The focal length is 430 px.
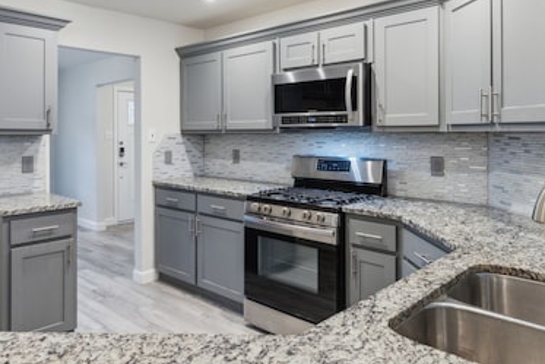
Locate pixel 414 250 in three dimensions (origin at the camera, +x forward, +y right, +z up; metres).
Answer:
(2.43, 0.72, -0.34)

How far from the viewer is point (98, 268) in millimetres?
4392

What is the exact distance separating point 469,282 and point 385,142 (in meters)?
1.81

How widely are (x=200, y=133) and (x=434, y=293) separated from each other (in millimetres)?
3115

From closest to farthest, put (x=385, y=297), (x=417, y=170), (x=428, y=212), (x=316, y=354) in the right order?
(x=316, y=354) < (x=385, y=297) < (x=428, y=212) < (x=417, y=170)

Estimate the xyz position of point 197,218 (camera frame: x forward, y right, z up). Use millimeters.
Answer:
(3621, -634, -294)

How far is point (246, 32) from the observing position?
11.5 ft

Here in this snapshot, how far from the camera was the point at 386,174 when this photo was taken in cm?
325

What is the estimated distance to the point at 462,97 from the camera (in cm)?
248

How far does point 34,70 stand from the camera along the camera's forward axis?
2795 millimetres

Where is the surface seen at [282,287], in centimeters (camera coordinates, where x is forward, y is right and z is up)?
(305, 5, -69)

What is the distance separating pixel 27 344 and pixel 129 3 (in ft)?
10.3

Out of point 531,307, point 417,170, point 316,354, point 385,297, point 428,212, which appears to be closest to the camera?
point 316,354

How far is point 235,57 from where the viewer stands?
12.0 ft

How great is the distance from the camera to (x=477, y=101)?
93.1 inches

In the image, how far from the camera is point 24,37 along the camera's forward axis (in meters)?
2.71

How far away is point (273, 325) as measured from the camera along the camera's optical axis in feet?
10.3

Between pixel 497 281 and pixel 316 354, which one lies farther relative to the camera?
pixel 497 281

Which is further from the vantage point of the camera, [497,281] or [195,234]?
[195,234]

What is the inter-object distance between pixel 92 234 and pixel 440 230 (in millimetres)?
4788

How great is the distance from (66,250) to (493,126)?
261cm

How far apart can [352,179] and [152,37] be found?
7.27 feet

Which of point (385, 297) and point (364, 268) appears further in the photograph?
point (364, 268)
